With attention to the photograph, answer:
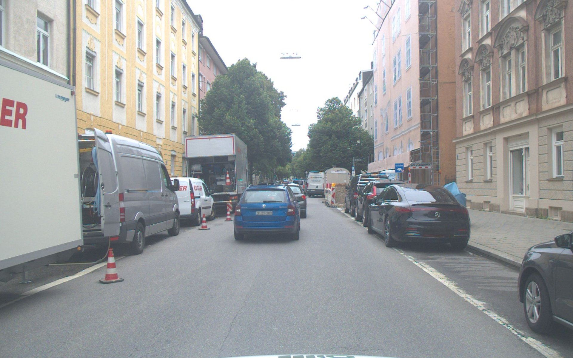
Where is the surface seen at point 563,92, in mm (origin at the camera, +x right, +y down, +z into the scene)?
(9475, -2769, 16804)

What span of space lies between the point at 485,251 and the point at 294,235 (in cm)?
469

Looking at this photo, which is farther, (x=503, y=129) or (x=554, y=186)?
(x=503, y=129)

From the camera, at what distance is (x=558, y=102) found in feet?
56.0

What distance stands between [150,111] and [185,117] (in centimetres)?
1050

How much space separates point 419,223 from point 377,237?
3.04 m

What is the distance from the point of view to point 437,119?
105ft

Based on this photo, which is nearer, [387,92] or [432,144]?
[432,144]

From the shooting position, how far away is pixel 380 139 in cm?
4672

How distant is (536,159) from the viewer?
18.7 m

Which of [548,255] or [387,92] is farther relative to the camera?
[387,92]

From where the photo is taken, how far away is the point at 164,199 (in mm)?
13008

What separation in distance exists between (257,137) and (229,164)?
48.7 feet

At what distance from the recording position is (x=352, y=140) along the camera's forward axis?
5847cm

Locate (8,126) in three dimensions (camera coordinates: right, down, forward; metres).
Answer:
(-3.29, -0.55, 5.62)

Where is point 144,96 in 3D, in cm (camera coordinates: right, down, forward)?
(-961, -499, 3158)

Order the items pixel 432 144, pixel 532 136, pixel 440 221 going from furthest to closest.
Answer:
pixel 432 144, pixel 532 136, pixel 440 221

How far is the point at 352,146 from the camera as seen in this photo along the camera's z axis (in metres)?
57.9

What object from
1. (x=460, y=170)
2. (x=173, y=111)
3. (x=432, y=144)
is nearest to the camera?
(x=460, y=170)

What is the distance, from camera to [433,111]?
33.2 m

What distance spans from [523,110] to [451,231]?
37.1 ft

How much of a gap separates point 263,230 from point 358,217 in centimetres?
869

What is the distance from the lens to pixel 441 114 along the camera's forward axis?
3156 centimetres
